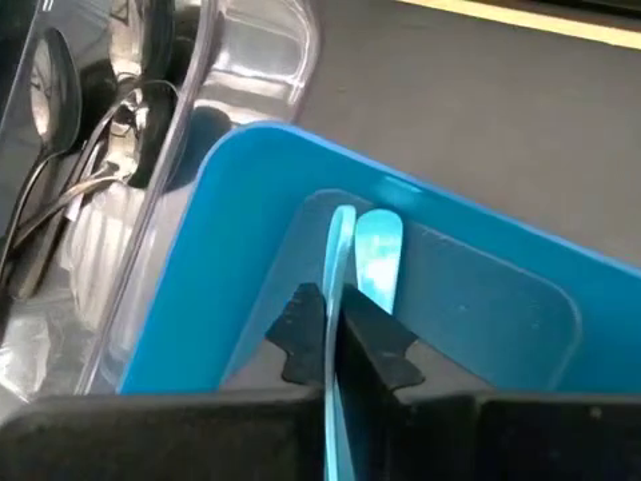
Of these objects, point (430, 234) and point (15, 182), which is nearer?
point (430, 234)

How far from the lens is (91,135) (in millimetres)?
196

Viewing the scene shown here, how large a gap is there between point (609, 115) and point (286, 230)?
116 millimetres

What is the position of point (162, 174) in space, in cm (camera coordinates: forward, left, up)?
(18.6, 7.0, 2.9)

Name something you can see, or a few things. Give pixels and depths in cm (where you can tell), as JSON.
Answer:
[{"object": "light-blue spoon handle", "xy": [333, 301], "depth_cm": 9.5}, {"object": "spoons", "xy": [55, 112], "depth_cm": 19.0}, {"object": "slim light-blue-handled spoon", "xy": [339, 274]}, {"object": "bright blue rectangular plastic bin", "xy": [257, 187], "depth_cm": 13.7}]

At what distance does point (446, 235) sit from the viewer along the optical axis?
159 mm

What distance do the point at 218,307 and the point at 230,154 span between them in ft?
0.204

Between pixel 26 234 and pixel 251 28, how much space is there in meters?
0.150

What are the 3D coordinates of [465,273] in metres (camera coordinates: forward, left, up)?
(0.159, -0.051, -0.012)

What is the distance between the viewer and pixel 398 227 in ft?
0.520

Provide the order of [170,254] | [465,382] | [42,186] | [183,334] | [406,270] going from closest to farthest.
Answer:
[465,382]
[170,254]
[183,334]
[406,270]
[42,186]

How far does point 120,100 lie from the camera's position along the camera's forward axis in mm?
187

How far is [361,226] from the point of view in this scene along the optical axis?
0.158 m

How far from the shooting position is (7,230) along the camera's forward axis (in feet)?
0.676

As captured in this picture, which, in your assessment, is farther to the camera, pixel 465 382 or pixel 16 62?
pixel 16 62

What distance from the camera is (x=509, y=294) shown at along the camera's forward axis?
0.508 ft

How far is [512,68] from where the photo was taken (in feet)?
0.507

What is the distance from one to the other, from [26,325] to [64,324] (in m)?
0.026
